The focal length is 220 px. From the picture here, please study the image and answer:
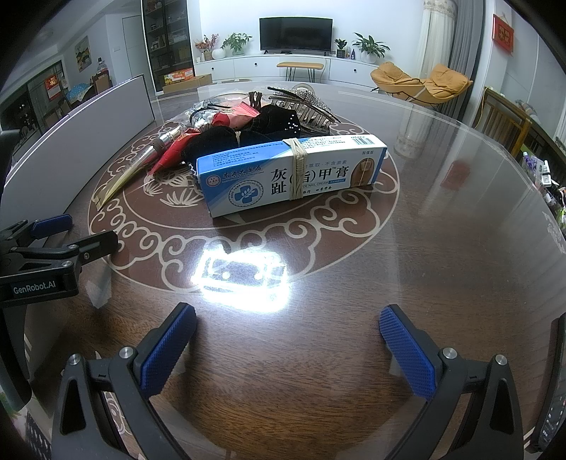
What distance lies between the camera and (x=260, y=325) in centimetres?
10.3

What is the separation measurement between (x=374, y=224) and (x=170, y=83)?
322.5 cm

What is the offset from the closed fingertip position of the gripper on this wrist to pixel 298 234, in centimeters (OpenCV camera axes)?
(0.8, -4.2, 0.6)

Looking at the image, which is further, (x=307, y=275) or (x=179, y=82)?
(x=179, y=82)

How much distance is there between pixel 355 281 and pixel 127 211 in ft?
0.614

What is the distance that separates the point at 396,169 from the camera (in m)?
0.184

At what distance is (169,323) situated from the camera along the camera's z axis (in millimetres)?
80

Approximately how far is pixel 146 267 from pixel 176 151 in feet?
0.378

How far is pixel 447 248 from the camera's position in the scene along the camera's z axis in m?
0.128

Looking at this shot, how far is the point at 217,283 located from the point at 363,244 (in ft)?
0.296

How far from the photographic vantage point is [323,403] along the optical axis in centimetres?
7.9

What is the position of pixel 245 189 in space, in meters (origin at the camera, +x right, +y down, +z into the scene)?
(-0.024, -0.034, 0.132)

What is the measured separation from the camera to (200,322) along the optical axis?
102mm

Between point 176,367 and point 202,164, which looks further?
point 202,164

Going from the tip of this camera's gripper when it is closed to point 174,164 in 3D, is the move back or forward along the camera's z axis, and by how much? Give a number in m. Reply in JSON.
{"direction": "forward", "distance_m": 0.055}

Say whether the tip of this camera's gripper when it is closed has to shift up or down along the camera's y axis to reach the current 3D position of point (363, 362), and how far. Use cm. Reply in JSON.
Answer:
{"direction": "down", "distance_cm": 2.1}

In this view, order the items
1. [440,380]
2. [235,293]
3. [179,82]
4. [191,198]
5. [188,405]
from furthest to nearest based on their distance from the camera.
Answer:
1. [179,82]
2. [191,198]
3. [235,293]
4. [188,405]
5. [440,380]

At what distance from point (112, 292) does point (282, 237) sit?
0.398 ft

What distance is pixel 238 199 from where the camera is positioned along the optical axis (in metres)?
0.136

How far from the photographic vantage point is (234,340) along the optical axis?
0.320 ft

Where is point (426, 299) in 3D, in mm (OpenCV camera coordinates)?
(85, 33, 107)

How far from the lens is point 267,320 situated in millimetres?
104

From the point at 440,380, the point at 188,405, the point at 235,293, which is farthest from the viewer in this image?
the point at 235,293

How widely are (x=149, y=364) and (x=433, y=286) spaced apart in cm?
15.1

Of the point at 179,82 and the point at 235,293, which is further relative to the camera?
the point at 179,82

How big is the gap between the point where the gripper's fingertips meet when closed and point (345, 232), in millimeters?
58

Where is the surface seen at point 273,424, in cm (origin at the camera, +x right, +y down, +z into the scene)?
(-0.5, 8.1, 7.3)
